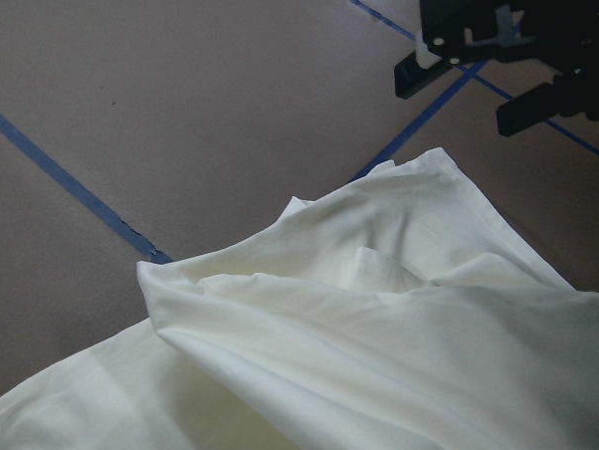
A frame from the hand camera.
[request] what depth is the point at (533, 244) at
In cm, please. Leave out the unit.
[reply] 38.0
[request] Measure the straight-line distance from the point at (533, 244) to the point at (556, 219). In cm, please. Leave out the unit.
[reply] 4.5
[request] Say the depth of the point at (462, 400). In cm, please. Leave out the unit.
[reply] 27.5
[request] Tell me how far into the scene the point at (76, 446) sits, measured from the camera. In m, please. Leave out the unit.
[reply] 0.224
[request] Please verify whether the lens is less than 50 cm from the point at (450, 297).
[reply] yes
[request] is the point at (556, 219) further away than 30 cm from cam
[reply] yes
